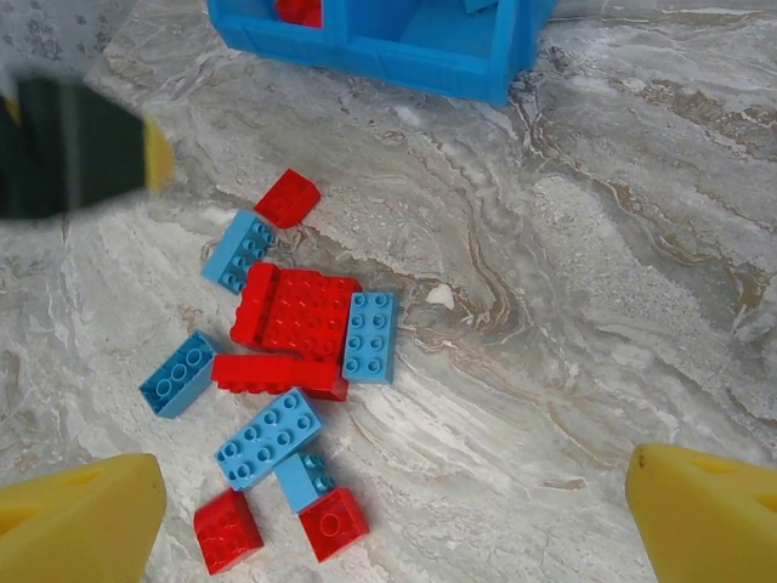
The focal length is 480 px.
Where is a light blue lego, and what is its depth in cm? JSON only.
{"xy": [247, 239], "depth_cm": 38.5}
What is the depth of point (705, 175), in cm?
33.7
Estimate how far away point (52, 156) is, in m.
0.197
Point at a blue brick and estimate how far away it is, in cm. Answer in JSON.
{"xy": [287, 424], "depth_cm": 30.4}
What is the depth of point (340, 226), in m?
0.401
